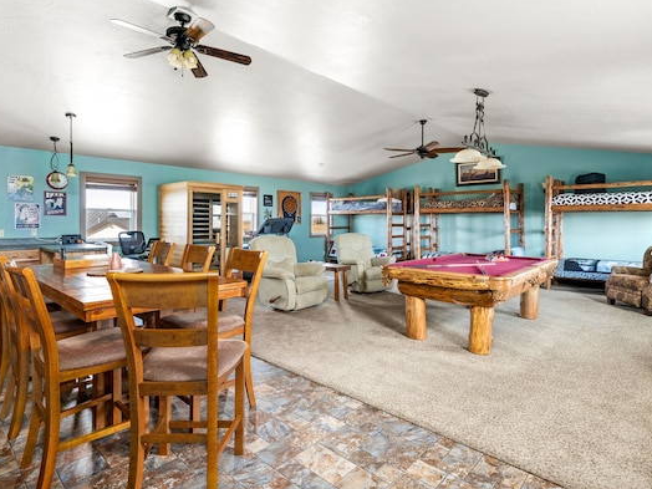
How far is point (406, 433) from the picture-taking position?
2.23m

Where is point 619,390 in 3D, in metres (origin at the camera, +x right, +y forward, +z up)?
(2.06, 2.79, -1.02)

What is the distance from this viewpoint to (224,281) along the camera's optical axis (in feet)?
7.77

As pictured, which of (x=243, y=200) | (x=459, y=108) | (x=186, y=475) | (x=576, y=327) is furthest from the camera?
(x=243, y=200)

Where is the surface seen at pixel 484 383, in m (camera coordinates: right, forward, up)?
(1.16, 2.89, -1.02)

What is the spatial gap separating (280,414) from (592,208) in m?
6.40

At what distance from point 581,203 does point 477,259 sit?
121 inches

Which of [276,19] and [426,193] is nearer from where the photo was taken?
[276,19]

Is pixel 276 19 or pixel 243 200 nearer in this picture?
pixel 276 19

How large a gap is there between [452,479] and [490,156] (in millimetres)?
4422

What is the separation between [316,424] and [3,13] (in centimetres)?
360

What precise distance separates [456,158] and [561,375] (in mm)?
2376

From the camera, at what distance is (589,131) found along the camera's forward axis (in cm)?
556

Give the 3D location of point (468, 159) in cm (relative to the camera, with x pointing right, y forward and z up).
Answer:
(155, 428, 92)

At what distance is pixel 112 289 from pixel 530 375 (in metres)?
2.98

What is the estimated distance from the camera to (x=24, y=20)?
2887 mm

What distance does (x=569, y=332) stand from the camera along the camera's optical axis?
13.8ft

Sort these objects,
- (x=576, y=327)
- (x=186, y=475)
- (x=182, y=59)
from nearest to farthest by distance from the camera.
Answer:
(x=186, y=475)
(x=182, y=59)
(x=576, y=327)

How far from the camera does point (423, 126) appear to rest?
673 centimetres

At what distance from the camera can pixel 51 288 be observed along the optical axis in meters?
2.22

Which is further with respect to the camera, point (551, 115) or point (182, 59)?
point (551, 115)

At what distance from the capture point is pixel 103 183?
6368 millimetres

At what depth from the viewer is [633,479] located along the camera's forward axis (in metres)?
1.83
